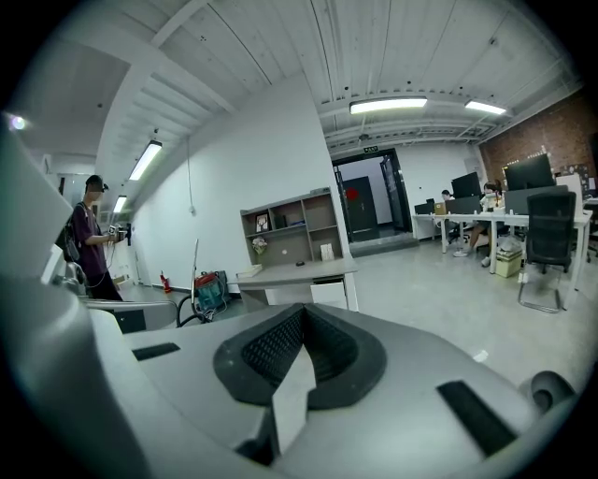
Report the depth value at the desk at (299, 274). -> 3.2 feet
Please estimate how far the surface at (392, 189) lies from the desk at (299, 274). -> 13.4 feet
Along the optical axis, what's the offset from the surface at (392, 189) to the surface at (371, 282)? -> -5.3 feet
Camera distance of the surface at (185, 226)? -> 6.1 feet
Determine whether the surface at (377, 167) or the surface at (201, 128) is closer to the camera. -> the surface at (201, 128)
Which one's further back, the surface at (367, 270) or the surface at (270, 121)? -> the surface at (367, 270)
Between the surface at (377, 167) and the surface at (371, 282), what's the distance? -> 11.7 feet
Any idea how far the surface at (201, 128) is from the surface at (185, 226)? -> 5.2 feet
